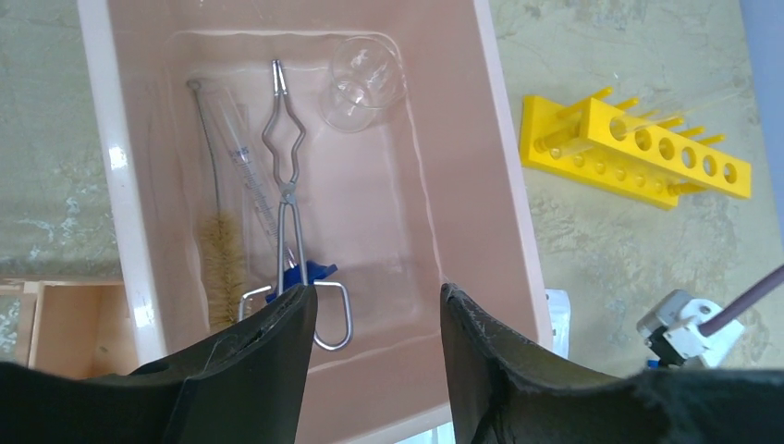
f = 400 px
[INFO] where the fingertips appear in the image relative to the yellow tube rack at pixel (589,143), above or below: below
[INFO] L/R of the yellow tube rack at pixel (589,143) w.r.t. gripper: right
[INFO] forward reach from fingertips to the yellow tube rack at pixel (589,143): 8.2 inches
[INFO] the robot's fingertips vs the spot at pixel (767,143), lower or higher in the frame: lower
